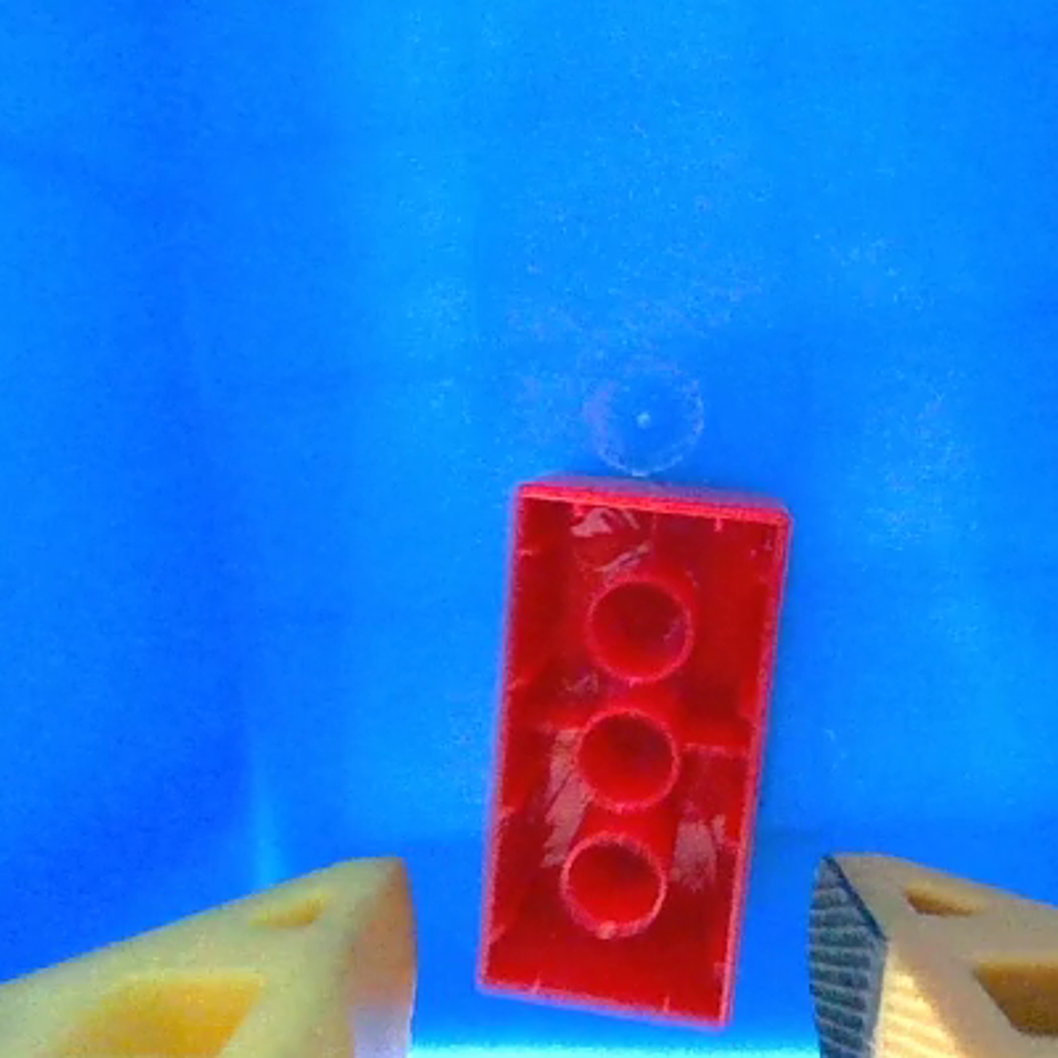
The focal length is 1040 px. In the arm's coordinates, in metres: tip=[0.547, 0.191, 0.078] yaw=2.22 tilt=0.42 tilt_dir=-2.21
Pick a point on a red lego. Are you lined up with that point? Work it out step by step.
Red lego: at (646, 591)
Where the gripper would land: (645, 793)
Gap right in the image ≈ 0.000 m
Gap up in the image ≈ 0.024 m
Image right, in the arm's axes = (cos(yaw), sin(yaw)) = (cos(2.22), sin(2.22)) = (-0.605, 0.797)
Image up, in the arm's axes = (-sin(yaw), cos(yaw)) = (-0.797, -0.605)
Move = gap right × image right + gap up × image up = 0.000 × (-0.605, 0.797) + 0.024 × (-0.797, -0.605) = (-0.019, -0.015) m
New position = tip + move = (0.547, 0.191) + (-0.019, -0.015) = (0.528, 0.176) m
Length of the move = √((-0.019)² + (-0.015)²) = 0.024 m
Lined up (within 0.02 m)? 0.024 ≥ 0.02, so no
